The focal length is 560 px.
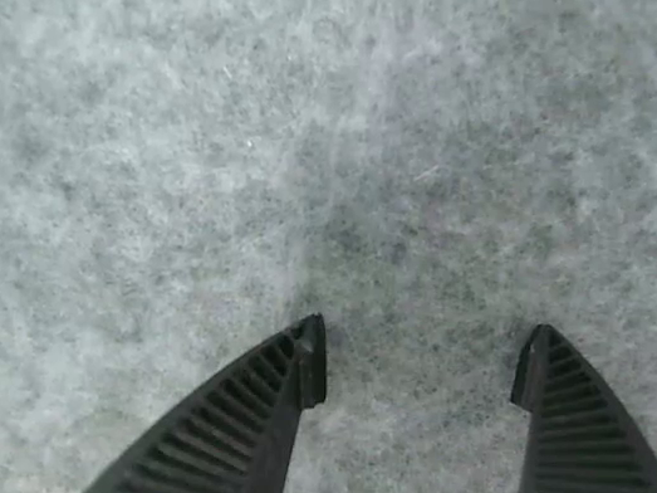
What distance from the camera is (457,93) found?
0.375 ft

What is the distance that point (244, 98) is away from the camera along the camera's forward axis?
12.0cm

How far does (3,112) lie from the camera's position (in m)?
0.13

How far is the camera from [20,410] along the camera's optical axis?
0.13m

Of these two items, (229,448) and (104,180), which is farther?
(104,180)

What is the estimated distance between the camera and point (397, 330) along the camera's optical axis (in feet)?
0.40

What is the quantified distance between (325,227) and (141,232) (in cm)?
4.0

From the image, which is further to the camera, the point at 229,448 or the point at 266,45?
the point at 266,45

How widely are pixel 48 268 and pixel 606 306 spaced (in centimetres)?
12.1

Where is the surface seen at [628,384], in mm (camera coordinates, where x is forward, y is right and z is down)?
(118, 65, 30)

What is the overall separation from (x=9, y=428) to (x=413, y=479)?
0.09 m

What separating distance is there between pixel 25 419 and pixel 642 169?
145mm

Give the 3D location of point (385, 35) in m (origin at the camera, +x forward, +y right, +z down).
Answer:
(0.115, 0.012, -0.043)

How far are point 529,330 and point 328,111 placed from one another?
63 millimetres

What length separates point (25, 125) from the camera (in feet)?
0.41

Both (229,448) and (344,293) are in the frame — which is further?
(344,293)

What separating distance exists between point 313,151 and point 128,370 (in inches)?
2.49

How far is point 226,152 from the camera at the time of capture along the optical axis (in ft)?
0.40

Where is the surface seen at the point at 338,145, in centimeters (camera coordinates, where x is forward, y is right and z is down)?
(11.9, 0.2, -2.1)

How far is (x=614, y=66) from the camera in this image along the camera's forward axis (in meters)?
0.11

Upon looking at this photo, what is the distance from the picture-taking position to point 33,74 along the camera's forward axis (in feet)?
0.41
